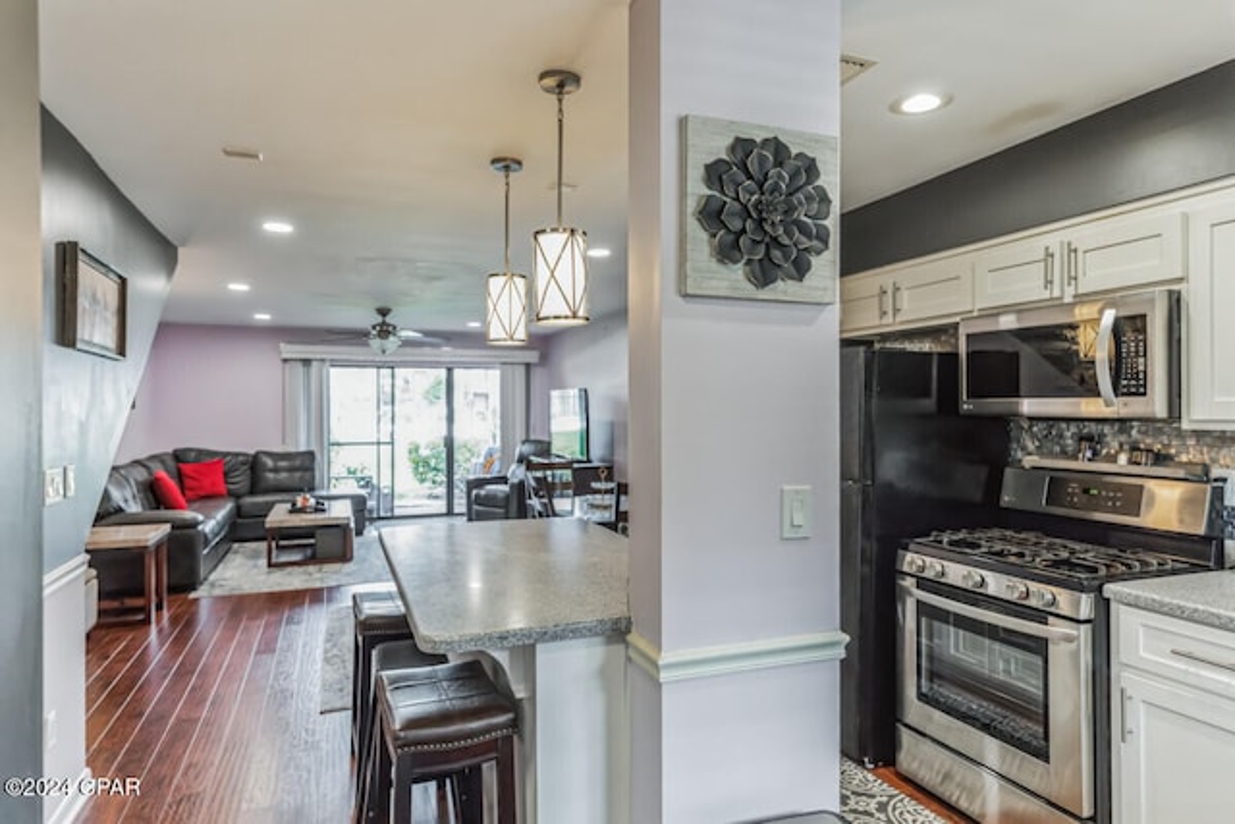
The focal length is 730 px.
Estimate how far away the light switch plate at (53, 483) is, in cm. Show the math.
Edge pixels: (54, 467), (54, 503)
Actual size ≈ 12.2 cm
Size in the image = 503 - 467 = 36 px
Depth = focal length * actual size / size in the image = 730 * 12.2 / 36 = 247.4 cm
